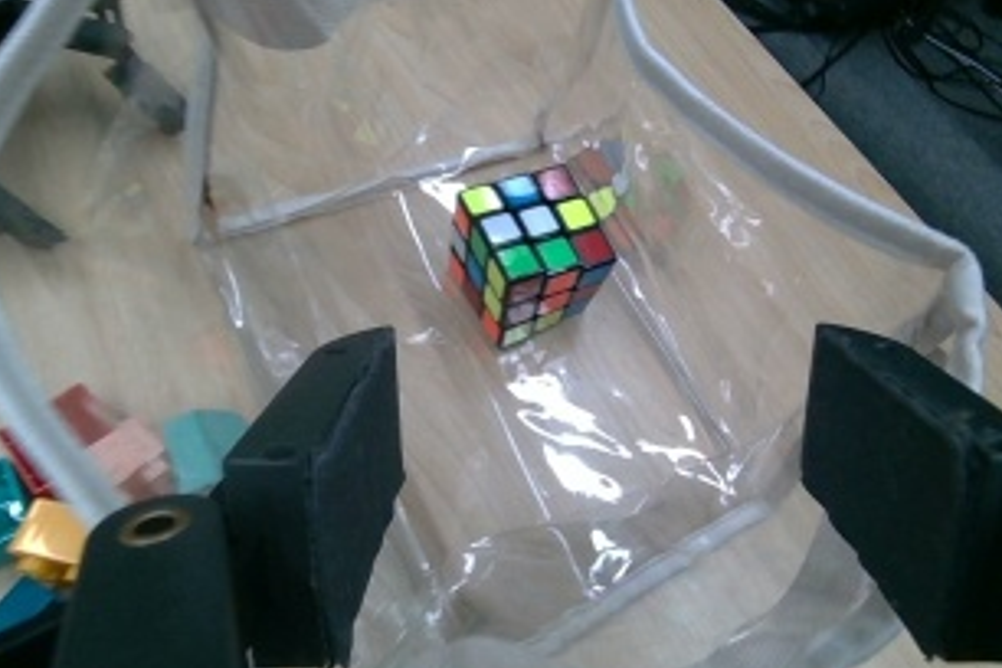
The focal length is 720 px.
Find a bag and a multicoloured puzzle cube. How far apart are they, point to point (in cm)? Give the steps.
Bag: pixel (617, 574), depth ≈ 30.8 cm
Multicoloured puzzle cube: pixel (532, 263), depth ≈ 30.8 cm
Offset across the image ≈ 13.9 cm
Depth offset = 30.8 - 30.8 = 0.0 cm
Total distance = √(offset across the image² + depth offset²) = √(13.9² + 0.0²) = 13.9 cm
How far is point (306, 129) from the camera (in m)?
0.396
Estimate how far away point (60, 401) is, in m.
0.274
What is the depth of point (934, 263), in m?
0.155
